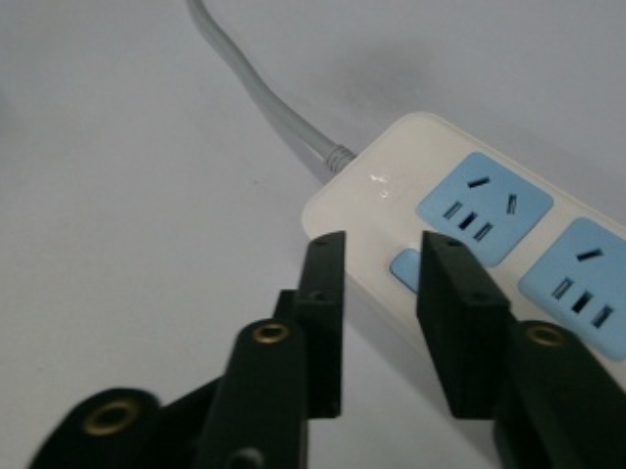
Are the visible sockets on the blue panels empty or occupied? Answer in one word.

Empty

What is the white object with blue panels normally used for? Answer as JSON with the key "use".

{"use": "supplying electricity to several plugged-in devices"}

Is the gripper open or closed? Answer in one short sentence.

The gripper is open, with a gap between its two fingers.

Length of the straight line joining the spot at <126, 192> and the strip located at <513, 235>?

189mm

